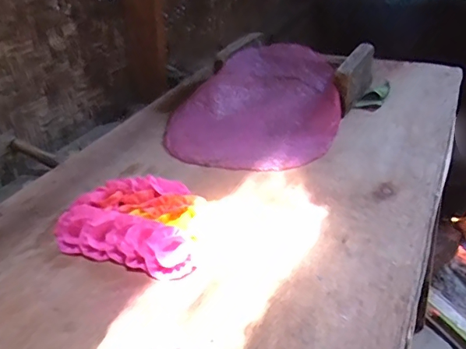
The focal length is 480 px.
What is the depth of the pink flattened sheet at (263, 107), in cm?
96.6
